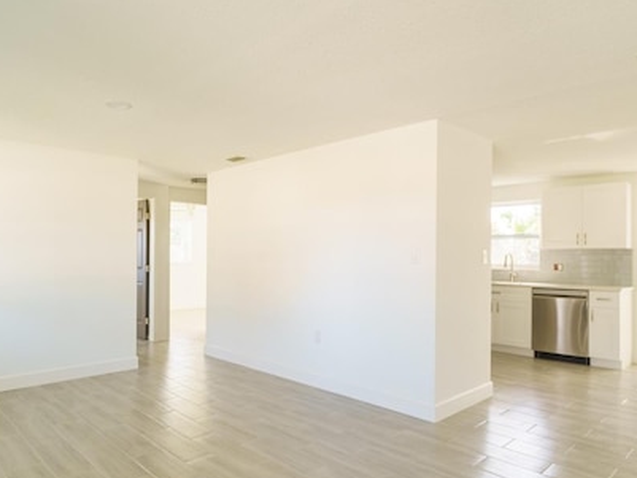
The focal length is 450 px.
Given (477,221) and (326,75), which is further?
(477,221)

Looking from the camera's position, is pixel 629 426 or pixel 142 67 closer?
pixel 142 67

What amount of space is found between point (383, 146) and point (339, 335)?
1840 mm

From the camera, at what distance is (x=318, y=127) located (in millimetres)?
3920

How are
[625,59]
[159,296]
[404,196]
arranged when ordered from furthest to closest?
1. [159,296]
2. [404,196]
3. [625,59]

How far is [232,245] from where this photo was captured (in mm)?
5628

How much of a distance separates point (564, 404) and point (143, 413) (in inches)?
146

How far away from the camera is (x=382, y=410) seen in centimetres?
382

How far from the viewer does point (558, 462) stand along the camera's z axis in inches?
113

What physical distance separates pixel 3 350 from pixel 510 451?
4.60 meters

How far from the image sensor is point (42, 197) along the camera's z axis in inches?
180

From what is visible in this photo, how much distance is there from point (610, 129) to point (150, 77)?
146 inches

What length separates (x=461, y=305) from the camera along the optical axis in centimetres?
392

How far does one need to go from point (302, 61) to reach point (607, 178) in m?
5.25

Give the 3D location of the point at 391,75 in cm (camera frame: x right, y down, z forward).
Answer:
(44, -99, 276)

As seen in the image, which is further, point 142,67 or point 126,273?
point 126,273

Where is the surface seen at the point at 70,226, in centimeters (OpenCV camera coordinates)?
(-268, -13, 475)

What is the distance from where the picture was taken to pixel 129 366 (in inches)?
201

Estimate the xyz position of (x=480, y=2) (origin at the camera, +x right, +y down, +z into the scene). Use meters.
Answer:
(0.69, -1.01, 1.97)

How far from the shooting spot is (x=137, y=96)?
313 centimetres

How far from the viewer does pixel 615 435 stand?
131 inches

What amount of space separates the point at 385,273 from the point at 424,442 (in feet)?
4.67

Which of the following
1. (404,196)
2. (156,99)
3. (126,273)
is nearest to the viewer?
(156,99)
